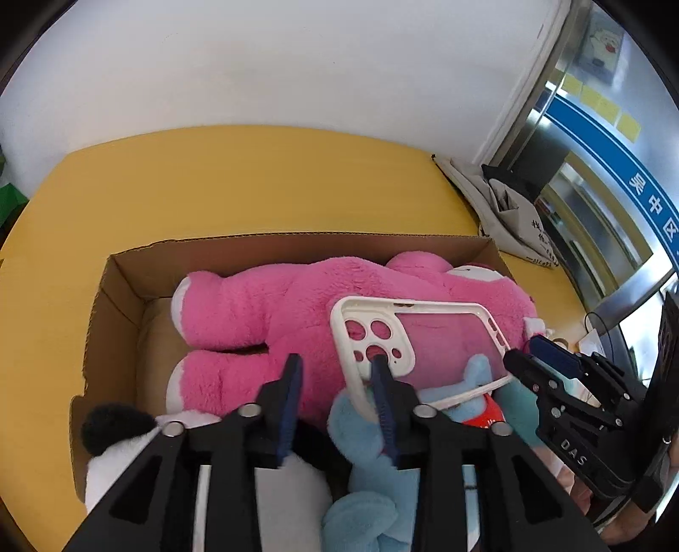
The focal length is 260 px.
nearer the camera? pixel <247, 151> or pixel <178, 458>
Pixel <178, 458>.
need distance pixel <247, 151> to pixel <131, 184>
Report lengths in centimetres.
23.3 cm.
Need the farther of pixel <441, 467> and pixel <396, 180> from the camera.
Pixel <396, 180>.
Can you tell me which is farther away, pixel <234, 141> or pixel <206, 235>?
Pixel <234, 141>.
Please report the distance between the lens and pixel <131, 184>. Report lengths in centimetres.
32.0 cm.
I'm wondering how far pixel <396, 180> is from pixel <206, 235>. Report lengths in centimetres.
39.4 cm.
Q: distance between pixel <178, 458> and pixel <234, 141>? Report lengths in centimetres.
57.0 cm.
